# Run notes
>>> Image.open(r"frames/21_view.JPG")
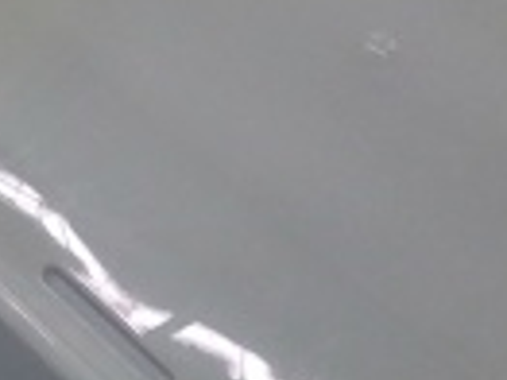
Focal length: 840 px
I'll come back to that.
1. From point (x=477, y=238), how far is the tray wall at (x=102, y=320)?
Estimated: 7.8 centimetres.
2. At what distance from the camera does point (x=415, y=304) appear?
About 17.5 centimetres.
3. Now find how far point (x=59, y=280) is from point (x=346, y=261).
The distance is about 5.9 centimetres.
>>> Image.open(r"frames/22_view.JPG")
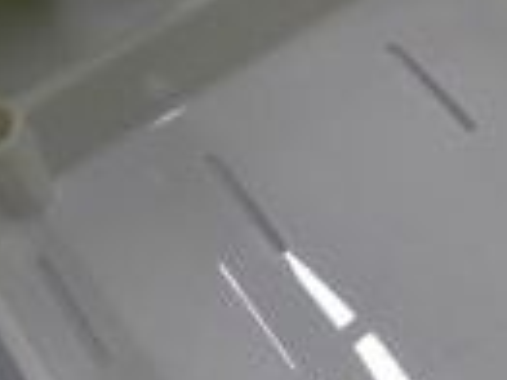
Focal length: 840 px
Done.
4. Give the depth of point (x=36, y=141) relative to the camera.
About 21.7 centimetres.
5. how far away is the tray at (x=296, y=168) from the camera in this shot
Its depth is about 23.9 centimetres.
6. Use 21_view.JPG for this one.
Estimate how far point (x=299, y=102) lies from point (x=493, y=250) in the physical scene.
Just about 5.1 centimetres.
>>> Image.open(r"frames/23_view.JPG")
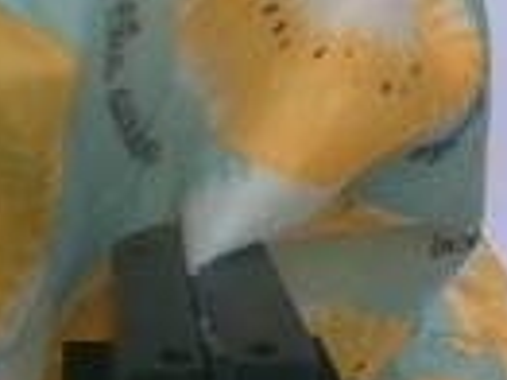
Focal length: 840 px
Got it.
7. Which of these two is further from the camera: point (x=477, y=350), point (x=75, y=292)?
It would be point (x=477, y=350).
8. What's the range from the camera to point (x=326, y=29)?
Estimated at 9.7 centimetres.
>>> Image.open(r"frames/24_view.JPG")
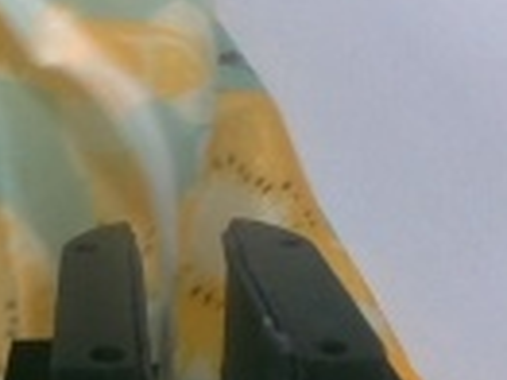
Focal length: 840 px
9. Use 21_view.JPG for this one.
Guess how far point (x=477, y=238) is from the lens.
That's 18.1 centimetres.
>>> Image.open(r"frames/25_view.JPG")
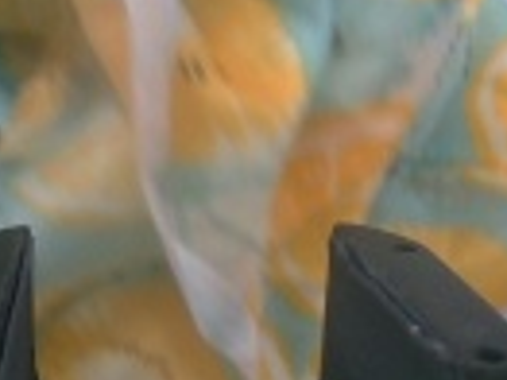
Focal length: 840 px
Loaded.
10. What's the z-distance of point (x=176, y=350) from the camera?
It's 12.1 centimetres away.
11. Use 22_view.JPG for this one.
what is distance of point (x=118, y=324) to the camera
Approximately 21.9 centimetres.
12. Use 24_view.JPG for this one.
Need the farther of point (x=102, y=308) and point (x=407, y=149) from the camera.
The more distant is point (x=407, y=149).
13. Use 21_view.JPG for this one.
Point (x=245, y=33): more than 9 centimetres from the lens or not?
Yes.
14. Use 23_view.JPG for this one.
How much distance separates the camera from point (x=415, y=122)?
The camera is 10.3 centimetres from point (x=415, y=122).
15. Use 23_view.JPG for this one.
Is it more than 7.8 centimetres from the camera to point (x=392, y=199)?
Yes.
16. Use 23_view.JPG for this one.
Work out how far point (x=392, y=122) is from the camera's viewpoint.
Estimated at 10.1 centimetres.
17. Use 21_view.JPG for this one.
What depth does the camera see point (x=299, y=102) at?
Roughly 19.1 centimetres from the viewpoint.
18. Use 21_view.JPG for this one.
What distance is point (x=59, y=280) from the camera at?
Its depth is about 17.0 centimetres.
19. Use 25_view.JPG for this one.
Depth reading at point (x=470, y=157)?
It's roughly 18.8 centimetres from the lens.
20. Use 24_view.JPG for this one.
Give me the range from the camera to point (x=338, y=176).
Around 24.2 centimetres.
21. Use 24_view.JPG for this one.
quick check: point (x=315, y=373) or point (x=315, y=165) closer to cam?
I'd say point (x=315, y=373).
